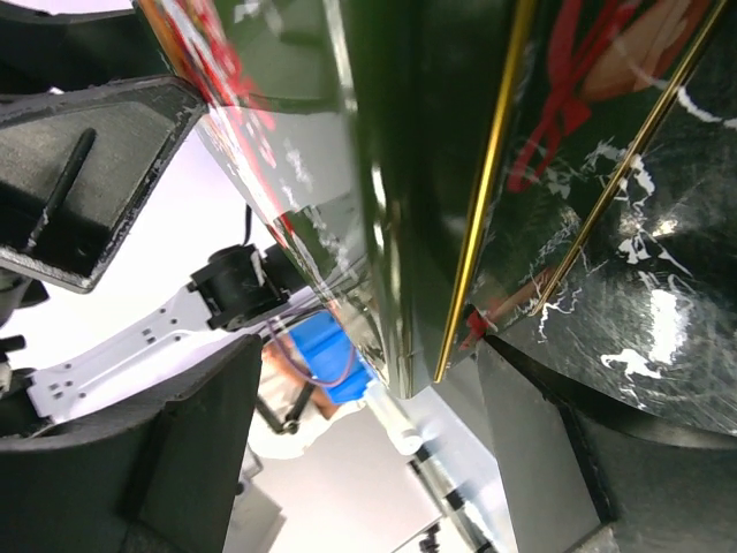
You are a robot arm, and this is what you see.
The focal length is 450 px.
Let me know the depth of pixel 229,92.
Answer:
0.111 meters
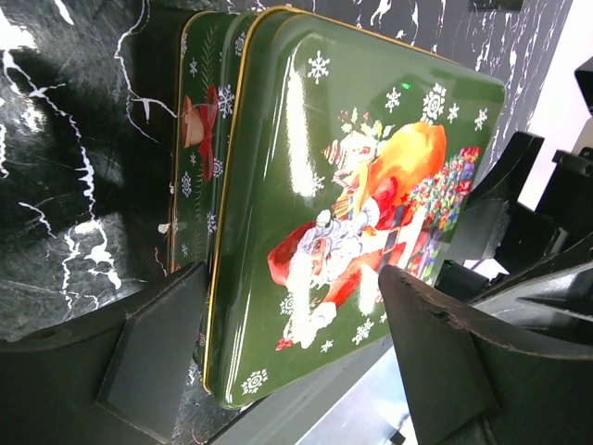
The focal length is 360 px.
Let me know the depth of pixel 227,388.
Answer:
0.150 meters
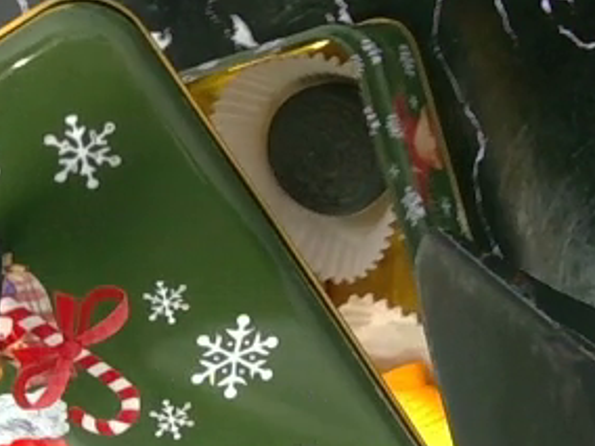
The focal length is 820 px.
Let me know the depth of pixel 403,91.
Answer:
0.258 meters
